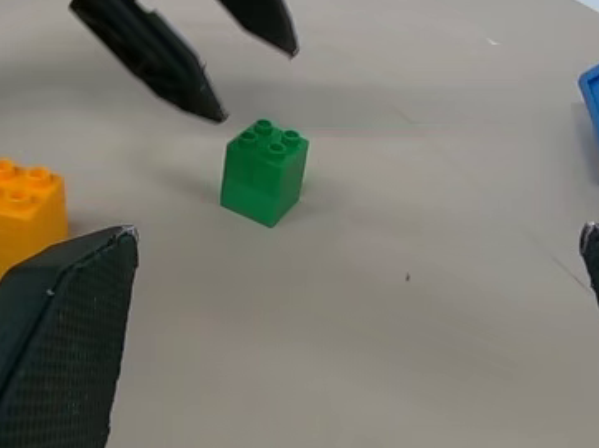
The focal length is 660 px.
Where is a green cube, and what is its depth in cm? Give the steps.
Location: (265, 172)
Opposite edges: (254, 221), (271, 123)
Apparent span = √((271 − 254)² + (221 − 123)²) = 99 px
Actual span ≈ 4.6 cm
Depth = focal length × actual span ÷ apparent span = 660 × 4.6 ÷ 99 = 30.7 cm
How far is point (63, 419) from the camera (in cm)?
7.2
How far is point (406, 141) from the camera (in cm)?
40.1
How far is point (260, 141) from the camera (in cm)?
30.4
